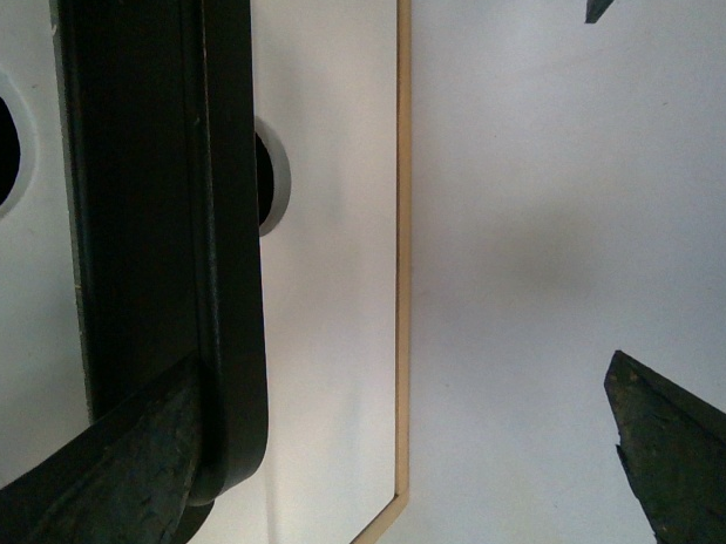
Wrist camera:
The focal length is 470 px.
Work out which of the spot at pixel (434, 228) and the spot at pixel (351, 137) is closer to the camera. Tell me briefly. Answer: The spot at pixel (351, 137) is in front.
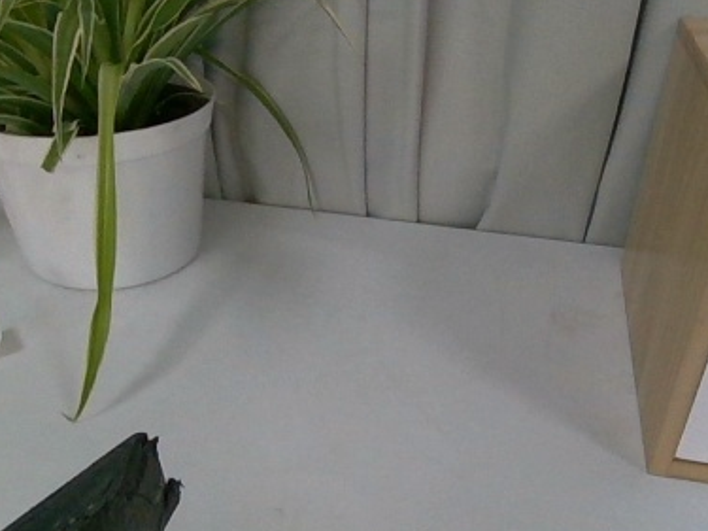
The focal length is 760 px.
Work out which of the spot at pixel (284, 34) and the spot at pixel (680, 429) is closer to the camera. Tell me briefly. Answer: The spot at pixel (680, 429) is in front.
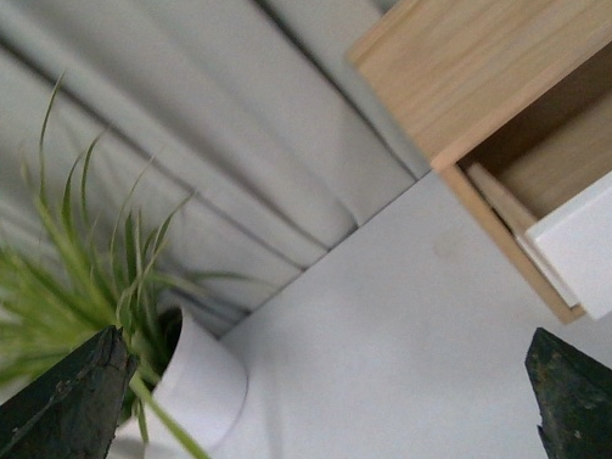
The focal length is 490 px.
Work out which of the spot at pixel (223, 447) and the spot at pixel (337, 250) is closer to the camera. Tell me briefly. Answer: The spot at pixel (223, 447) is in front.
